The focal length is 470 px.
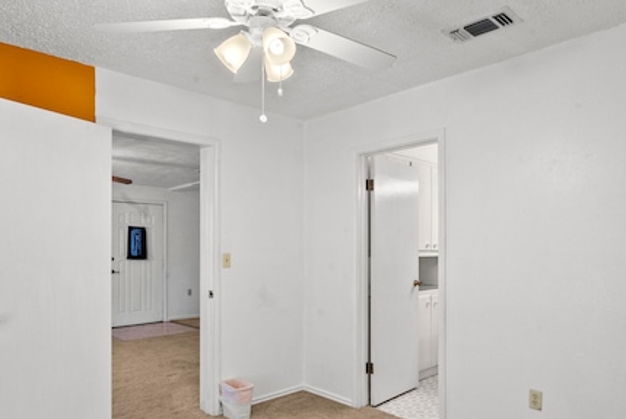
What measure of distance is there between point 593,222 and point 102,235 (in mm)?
2774

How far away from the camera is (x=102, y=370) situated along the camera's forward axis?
279cm

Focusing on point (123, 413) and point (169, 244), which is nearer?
point (123, 413)

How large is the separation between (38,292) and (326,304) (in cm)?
213

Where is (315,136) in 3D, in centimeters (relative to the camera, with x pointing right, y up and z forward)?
(3, 62, 404)

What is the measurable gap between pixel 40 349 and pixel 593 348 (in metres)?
2.93

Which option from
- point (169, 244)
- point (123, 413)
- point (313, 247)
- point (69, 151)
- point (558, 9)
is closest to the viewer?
point (558, 9)

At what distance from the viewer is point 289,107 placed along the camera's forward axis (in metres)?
3.76

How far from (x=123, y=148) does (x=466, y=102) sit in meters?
3.66

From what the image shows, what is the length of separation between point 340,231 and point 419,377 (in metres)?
1.65

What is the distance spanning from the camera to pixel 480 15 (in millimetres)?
2304

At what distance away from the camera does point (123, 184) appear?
7.65 m

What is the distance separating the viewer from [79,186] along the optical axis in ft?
8.94

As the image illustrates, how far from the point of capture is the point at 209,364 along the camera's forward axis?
344 centimetres

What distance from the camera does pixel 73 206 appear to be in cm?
269

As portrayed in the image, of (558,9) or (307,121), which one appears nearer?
(558,9)

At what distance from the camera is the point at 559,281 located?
252 cm

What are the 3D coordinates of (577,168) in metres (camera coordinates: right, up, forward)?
(1.42, 0.22, 2.50)

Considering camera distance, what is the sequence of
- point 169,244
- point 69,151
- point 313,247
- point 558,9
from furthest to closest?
point 169,244, point 313,247, point 69,151, point 558,9

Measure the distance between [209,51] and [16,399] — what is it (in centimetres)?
212

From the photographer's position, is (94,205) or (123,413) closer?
(94,205)

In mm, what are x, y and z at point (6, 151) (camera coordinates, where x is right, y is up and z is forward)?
(-1551, 291, 2410)

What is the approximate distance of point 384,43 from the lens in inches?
103
